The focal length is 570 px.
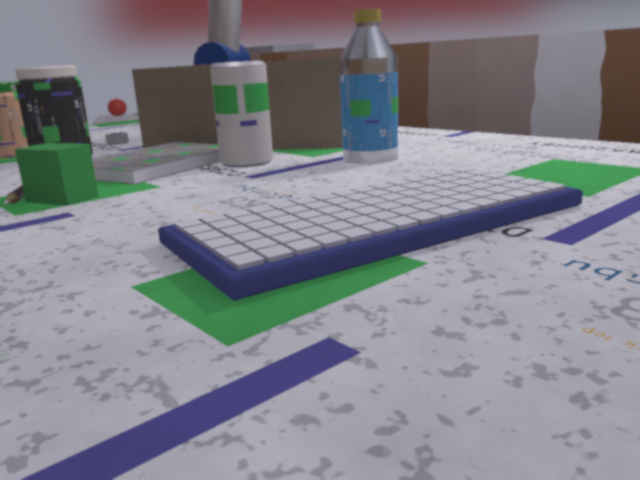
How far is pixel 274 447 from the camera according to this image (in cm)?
19.2

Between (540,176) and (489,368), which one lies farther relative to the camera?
(540,176)

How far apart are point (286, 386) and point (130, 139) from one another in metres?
0.888

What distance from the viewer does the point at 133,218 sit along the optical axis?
491 mm

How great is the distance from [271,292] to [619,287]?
0.609 feet

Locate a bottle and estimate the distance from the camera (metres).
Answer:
(369,93), 0.649 metres

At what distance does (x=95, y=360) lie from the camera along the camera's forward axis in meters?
0.256

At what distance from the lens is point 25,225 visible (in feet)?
1.597

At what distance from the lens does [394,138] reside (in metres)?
0.678

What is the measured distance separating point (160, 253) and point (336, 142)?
1.472ft

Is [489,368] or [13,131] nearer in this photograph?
[489,368]

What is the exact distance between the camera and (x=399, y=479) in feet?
0.574

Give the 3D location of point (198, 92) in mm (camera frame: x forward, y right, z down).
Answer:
(807, -171, -208)

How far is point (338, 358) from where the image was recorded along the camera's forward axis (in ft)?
0.809

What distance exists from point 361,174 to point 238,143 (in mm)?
161

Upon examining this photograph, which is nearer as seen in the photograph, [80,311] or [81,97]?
[80,311]

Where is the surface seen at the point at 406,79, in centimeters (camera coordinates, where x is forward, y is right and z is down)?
(118.8, 17.9, -33.3)

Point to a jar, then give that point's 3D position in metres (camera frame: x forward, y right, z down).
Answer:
(52, 105), at (0.763, -0.356, -0.179)

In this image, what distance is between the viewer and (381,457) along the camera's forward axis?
0.185 meters
